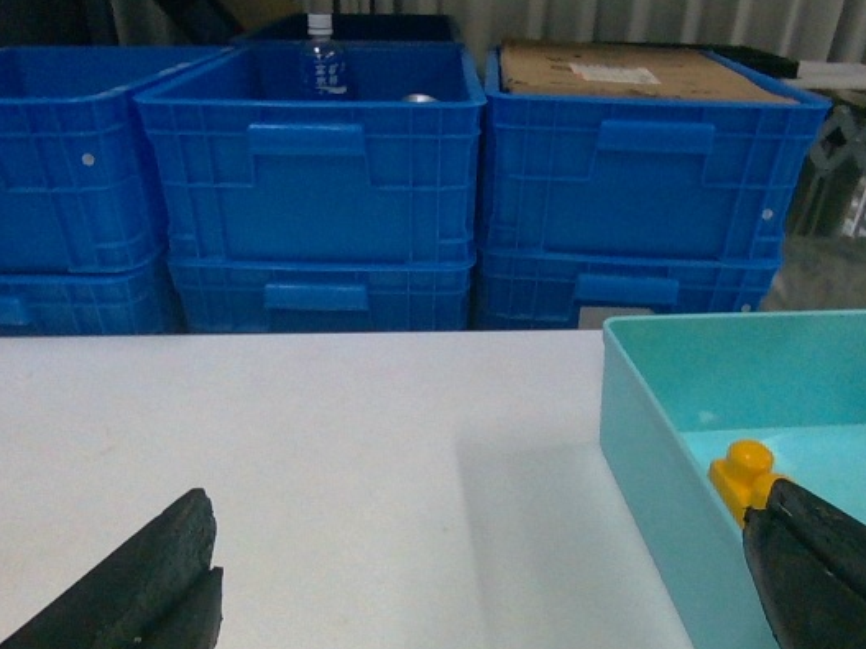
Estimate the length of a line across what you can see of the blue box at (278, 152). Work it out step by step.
Physical size ~ 29.2 cm
Opposite edges: (156, 151), (476, 154)
Size in pixels = sqrt((476 - 156)**2 + (154 - 151)**2) = 320 px
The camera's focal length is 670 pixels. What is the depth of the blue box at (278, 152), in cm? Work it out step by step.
Distance from the camera = focal length * physical size / size in pixels = 670 * 29.2 / 320 = 61.1 cm
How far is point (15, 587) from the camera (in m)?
0.389
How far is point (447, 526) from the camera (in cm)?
43.2
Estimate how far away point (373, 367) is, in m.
0.598
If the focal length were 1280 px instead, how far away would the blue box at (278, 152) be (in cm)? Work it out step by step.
Distance from the camera = focal length * physical size / size in pixels = 1280 * 29.2 / 320 = 116.8 cm
